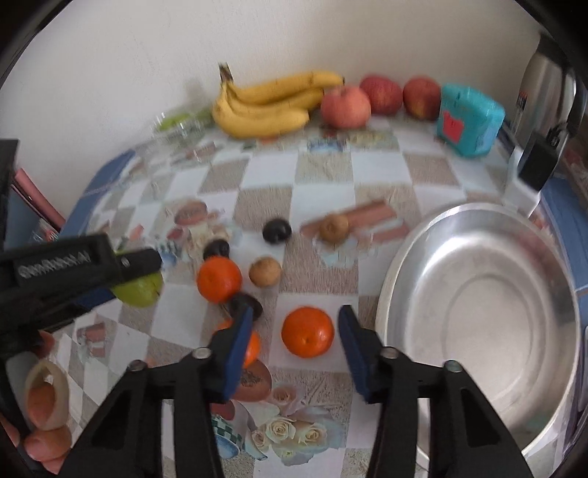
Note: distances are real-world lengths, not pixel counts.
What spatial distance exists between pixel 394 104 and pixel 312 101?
131 millimetres

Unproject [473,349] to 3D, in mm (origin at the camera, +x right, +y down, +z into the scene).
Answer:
(146, 78, 126)

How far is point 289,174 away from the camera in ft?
0.829

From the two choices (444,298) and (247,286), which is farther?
(247,286)

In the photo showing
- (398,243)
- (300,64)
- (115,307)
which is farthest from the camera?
(300,64)

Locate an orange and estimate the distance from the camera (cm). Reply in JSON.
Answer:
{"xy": [308, 332], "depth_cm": 13.9}

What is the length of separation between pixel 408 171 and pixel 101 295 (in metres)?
0.324

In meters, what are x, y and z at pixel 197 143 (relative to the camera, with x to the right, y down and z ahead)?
(-0.182, -0.209, 0.366)

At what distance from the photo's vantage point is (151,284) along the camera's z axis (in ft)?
0.445

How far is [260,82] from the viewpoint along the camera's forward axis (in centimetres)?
34.4

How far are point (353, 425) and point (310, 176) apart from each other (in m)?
0.245

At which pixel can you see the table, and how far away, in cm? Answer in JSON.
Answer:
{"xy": [323, 165], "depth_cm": 25.0}

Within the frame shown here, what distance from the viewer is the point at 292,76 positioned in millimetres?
281

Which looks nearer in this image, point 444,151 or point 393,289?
point 393,289

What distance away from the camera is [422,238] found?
15.3cm

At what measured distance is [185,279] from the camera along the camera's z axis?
21.5 cm

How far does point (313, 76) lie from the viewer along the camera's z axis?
272 mm

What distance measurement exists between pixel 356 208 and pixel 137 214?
0.319m

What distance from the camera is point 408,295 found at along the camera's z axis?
154 millimetres
